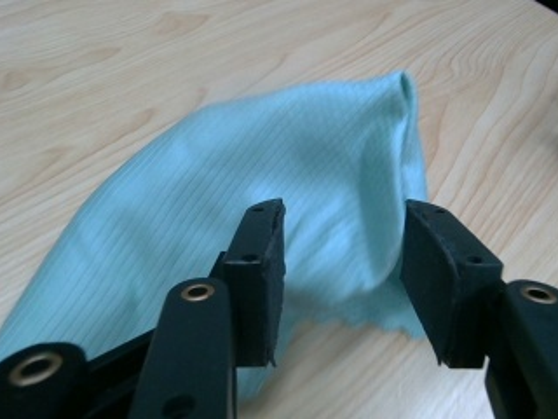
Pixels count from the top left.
- the cloth at 286,166 distance from lens: 14.3 cm
- the spot at 483,67 z-depth: 27.7 cm
- line length the spot at 494,337 to the cloth at 286,166: 9.2 cm
- the spot at 440,177 z-depth: 20.9 cm
- the spot at 494,337 depth: 6.9 cm
